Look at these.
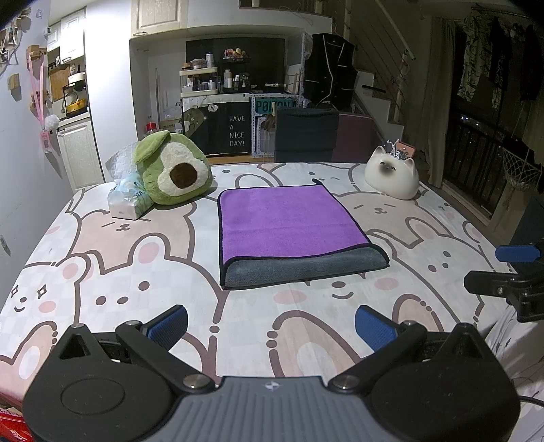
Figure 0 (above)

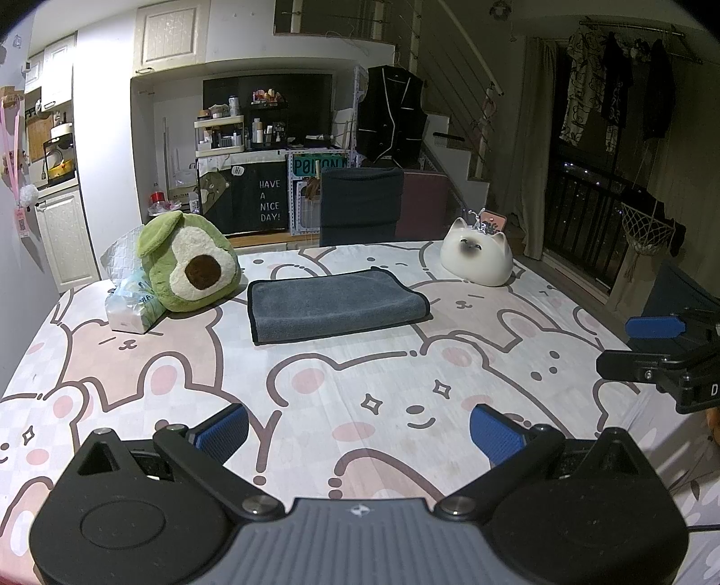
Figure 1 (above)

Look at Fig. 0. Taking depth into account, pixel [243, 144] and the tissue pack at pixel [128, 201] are 1900 millimeters apart.
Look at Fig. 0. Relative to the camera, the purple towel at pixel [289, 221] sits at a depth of 532 millimeters.
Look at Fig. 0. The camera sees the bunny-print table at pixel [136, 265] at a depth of 420 millimeters.
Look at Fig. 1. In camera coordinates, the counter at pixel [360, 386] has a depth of 445 millimeters.
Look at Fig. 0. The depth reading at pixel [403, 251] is 476 millimeters.
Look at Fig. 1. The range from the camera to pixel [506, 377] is 471 millimeters.
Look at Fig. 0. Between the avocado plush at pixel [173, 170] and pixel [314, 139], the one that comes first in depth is the avocado plush at pixel [173, 170].
